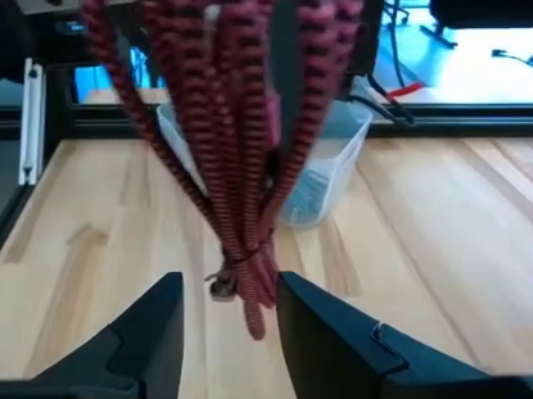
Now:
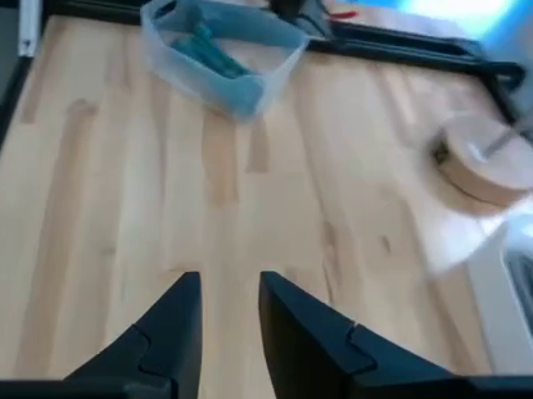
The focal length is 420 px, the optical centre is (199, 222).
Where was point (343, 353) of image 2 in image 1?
on the gripper
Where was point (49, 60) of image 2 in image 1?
[53, 186]
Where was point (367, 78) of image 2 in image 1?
[453, 157]
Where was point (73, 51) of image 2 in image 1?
[83, 173]
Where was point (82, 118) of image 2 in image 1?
[87, 247]
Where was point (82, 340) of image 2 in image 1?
out of view
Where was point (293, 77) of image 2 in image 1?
[359, 165]
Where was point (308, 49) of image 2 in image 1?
[369, 134]
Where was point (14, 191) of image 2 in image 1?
out of view
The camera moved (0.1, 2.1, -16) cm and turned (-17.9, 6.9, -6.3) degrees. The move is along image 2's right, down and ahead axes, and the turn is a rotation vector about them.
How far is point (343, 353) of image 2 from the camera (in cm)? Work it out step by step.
In image 1: it moves with the camera, so can't triangulate
Estimated depth ≈ 6.5 cm
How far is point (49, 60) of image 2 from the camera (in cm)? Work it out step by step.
In image 1: (53, 186)
Lens distortion: small
Corrected for the turn = (53, 186) rotated by (17.9, -6.9, 6.3) degrees = (-10, 17)
Disparity in x = -10 − 49 = -59 px
Pixels from centre = -10 − 199 = -209 px
Depth = (focal length × move right − pixels from centre × move ahead) ÷ disparity = (420 × 0.1 − (-209) × (-16)) ÷ (-59) = (42 − 3344) ÷ (-59) = -3302 ÷ (-59) = 56.0 cm
